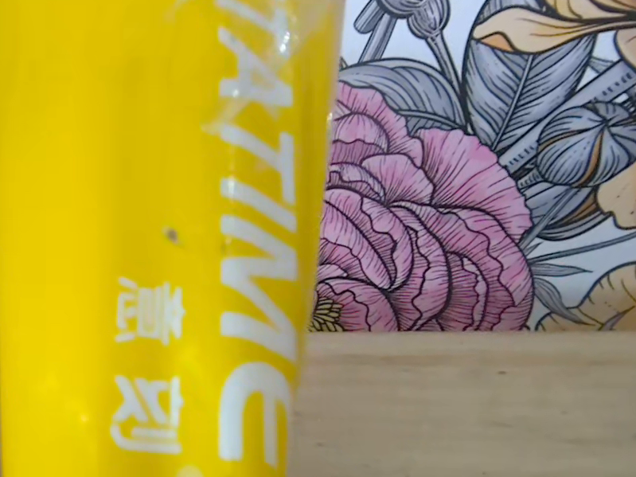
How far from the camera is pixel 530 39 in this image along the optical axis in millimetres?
396

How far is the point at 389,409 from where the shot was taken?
21.2 cm

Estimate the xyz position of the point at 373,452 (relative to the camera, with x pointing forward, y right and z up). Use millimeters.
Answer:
(194, 19, -70)

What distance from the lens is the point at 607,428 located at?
21.3 centimetres

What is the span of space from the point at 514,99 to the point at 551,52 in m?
0.027

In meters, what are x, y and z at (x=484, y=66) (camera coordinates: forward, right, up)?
(0.404, 0.092, 0.095)

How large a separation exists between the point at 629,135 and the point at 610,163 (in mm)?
16

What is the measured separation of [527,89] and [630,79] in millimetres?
48

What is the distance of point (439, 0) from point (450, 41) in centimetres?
2.4

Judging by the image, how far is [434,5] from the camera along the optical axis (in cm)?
39.2

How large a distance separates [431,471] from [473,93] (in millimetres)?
275

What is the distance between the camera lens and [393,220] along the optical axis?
0.450 m

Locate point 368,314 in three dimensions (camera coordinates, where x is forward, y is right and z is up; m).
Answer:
(0.487, 0.039, -0.062)

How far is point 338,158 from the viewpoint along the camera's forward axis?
437mm

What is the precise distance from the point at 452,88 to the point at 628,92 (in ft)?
0.294

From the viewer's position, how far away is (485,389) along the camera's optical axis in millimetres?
225

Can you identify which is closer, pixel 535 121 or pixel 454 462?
pixel 454 462

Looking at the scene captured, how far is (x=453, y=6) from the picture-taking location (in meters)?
0.392

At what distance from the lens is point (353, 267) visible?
47.0 centimetres
